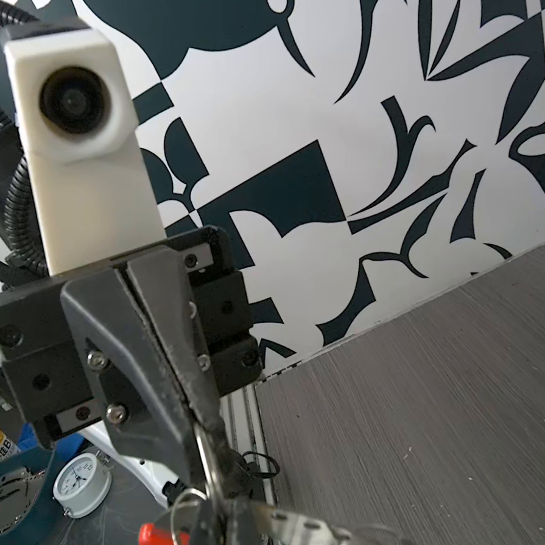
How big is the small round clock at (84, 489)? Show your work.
Real size: about 8.8 cm
Edges: (64, 467), (99, 504)
Apparent size = sqrt((99 - 64)^2 + (504 - 467)^2) = 51 px
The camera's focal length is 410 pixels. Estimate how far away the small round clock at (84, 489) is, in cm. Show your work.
Depth = focal length * real size / apparent size = 410 * 8.8 / 51 = 70.7 cm
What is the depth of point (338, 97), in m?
0.585
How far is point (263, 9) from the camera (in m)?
0.530
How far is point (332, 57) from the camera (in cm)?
56.2
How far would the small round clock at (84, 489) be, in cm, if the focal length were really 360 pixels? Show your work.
Depth = focal length * real size / apparent size = 360 * 8.8 / 51 = 62.1 cm
